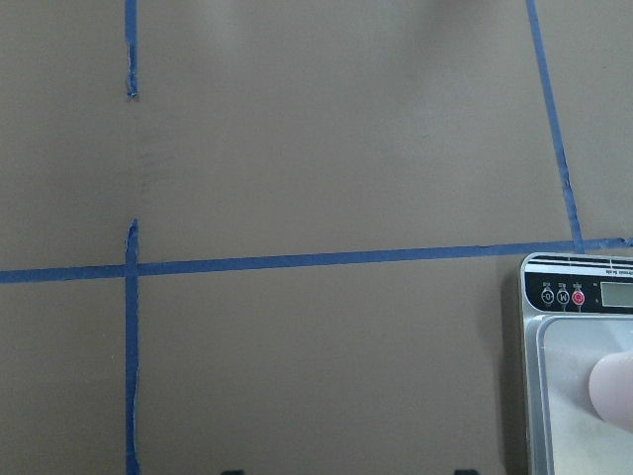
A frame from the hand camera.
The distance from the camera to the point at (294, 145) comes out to 41.0 centimeters.
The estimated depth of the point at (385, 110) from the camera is 43.1 centimeters.
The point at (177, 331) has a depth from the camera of 36.5 centimeters.
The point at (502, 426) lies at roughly 39.1 centimeters from the camera.
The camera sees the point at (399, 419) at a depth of 37.8 centimeters.
